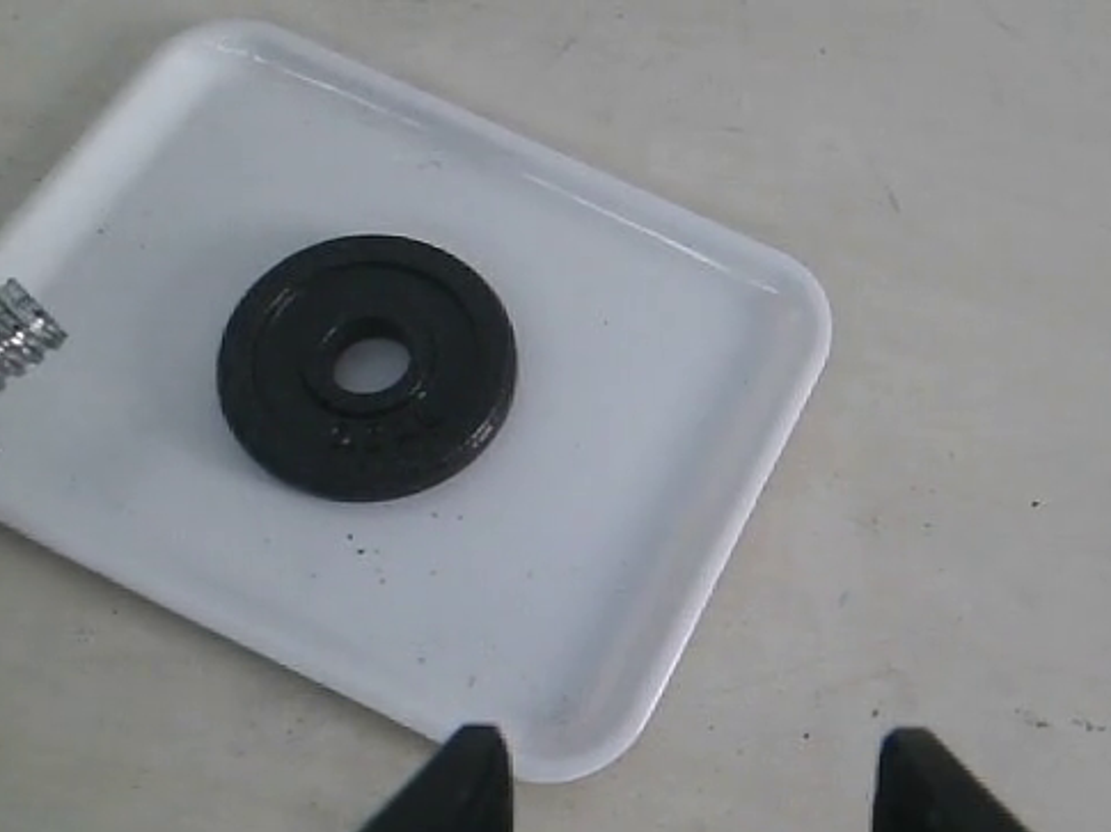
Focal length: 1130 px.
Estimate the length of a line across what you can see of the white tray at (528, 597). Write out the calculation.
True span ~ 19.5 cm
Opposite edges: (241, 643), (495, 127)
Span in the image = sqrt((495 - 241)**2 + (643 - 127)**2) = 575 px
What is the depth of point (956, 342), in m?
0.389
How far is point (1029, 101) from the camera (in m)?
0.431
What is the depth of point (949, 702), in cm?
34.2
